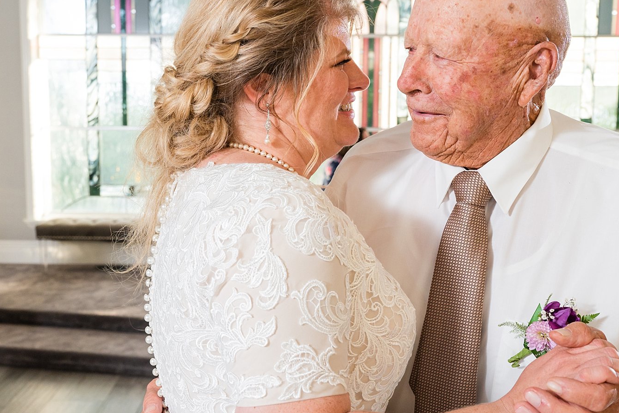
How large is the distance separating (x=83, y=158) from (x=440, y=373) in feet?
20.8

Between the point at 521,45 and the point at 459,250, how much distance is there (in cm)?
41

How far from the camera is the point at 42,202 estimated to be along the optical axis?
712cm

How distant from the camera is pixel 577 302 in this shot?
4.82ft

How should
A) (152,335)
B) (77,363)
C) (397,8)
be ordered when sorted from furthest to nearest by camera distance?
(397,8) > (77,363) > (152,335)

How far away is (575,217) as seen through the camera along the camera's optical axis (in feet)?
4.86

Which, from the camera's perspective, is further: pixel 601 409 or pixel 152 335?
pixel 152 335

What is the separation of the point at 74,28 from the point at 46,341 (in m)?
3.19

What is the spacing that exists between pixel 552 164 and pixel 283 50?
1.99 feet

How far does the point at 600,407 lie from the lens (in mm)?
1126

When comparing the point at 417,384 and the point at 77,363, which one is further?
the point at 77,363

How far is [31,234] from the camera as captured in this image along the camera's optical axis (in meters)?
7.08

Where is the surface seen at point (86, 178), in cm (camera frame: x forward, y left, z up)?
(728, 216, 27)

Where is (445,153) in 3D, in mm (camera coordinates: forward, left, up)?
(1545, -277, 107)

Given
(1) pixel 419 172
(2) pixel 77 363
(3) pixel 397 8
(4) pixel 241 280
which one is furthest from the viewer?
(3) pixel 397 8

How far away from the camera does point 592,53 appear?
700cm

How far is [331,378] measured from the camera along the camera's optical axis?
3.26 ft

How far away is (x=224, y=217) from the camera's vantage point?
3.51 ft

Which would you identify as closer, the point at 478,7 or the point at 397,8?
the point at 478,7

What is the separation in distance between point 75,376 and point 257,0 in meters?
4.15

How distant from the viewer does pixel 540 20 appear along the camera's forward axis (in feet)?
4.77

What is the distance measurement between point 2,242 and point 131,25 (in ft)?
7.80

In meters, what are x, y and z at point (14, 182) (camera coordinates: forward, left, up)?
(6.98, 2.74, 0.22)
